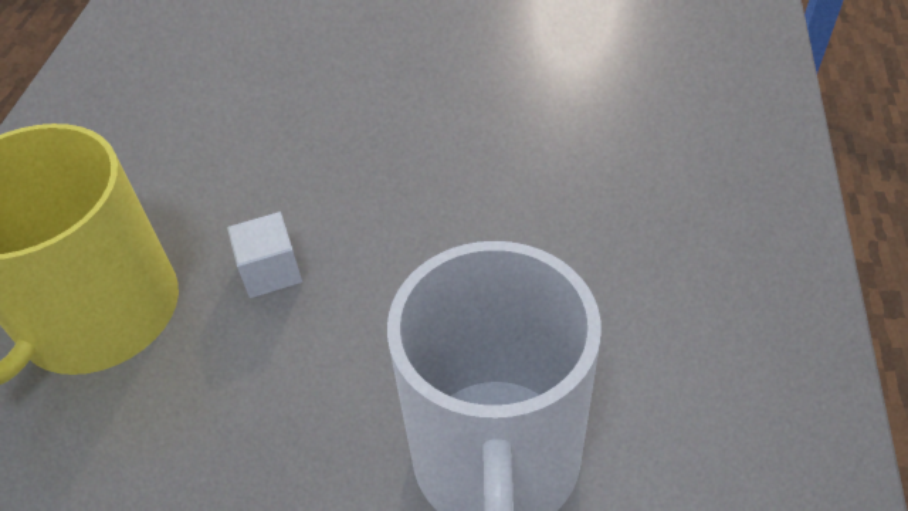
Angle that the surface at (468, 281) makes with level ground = 90°
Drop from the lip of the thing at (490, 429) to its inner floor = 10.1 cm
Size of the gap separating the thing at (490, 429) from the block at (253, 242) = 10.6 cm
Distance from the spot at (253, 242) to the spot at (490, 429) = 20.3 cm
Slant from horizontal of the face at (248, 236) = 0°
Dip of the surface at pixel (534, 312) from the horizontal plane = 90°
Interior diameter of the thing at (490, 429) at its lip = 6.9 cm
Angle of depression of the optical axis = 50°
